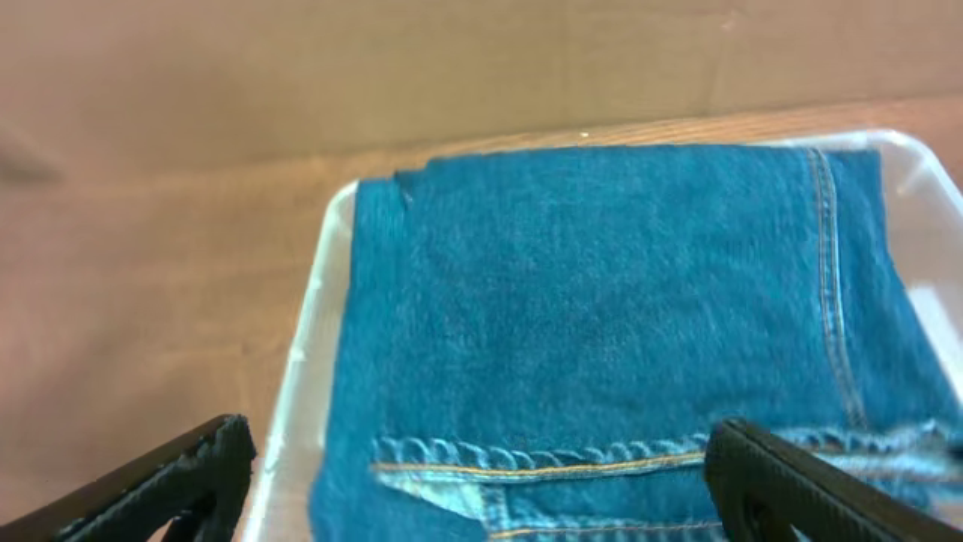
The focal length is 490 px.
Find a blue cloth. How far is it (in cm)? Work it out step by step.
Location: (613, 295)
Opposite edges: (340, 343), (927, 343)
Size in pixels = 927 - 340 = 587 px
Real size ≈ 32.2 cm
Distance from the camera = focal length * real size / size in pixels = 490 * 32.2 / 587 = 26.9 cm
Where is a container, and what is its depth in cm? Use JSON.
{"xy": [924, 202], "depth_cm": 27.7}
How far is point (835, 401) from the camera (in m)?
0.244
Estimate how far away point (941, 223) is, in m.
0.270
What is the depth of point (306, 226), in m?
0.541
